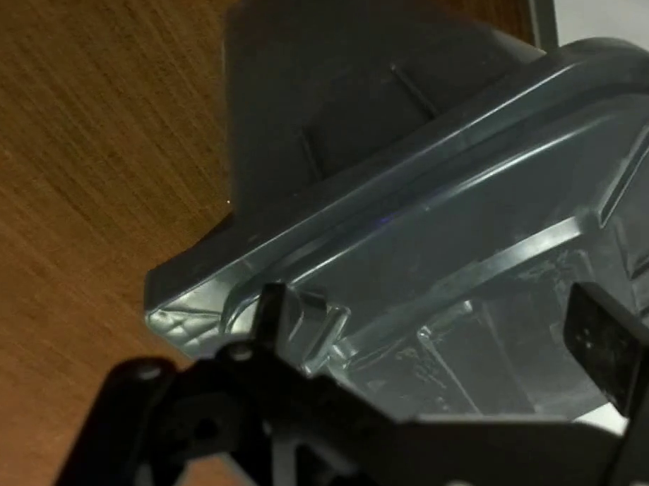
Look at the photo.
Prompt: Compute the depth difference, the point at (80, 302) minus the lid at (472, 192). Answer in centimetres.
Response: I'd say 163.7 cm.

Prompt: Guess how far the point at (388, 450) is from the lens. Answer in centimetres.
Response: Close to 7.9 cm.

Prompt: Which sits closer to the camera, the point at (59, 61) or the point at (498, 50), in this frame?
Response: The point at (498, 50) is nearer.

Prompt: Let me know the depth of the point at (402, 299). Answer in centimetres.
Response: It's roughly 44.0 cm from the lens.

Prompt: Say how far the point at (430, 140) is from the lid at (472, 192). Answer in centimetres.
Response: They're about 5.5 cm apart.

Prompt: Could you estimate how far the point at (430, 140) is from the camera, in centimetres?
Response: Maybe 41.2 cm.

